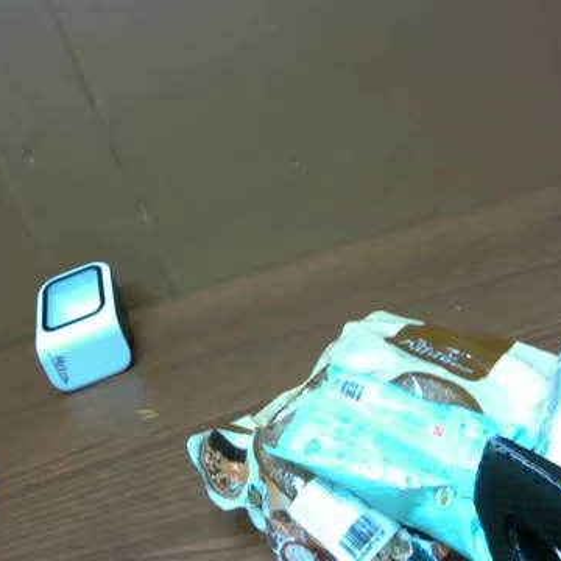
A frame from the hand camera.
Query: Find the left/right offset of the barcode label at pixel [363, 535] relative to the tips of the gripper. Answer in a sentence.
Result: Lining my fingers up with the barcode label at pixel [363, 535] takes a sideways move of 0.069 metres right.
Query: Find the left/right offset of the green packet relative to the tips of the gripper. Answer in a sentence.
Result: Lining my fingers up with the green packet takes a sideways move of 0.089 metres right.
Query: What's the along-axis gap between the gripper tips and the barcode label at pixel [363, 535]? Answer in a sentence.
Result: The axial distance from the jaws to the barcode label at pixel [363, 535] is 0.109 metres.
